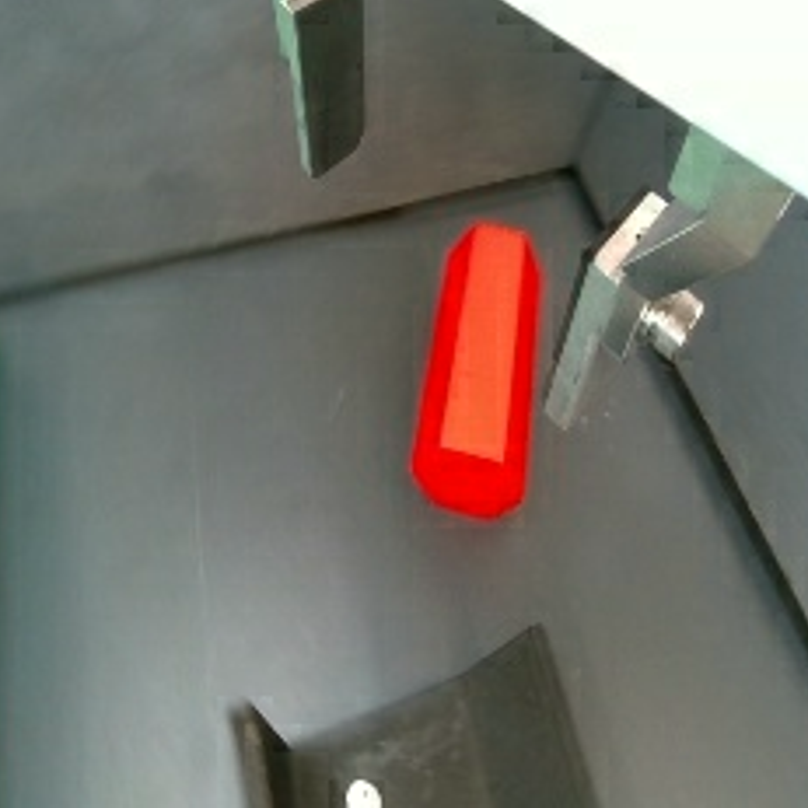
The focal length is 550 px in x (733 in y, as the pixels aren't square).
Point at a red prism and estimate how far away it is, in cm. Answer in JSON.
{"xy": [473, 438], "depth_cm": 22.7}
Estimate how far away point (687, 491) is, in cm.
26.7
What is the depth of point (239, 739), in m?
0.15
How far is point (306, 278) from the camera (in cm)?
32.1
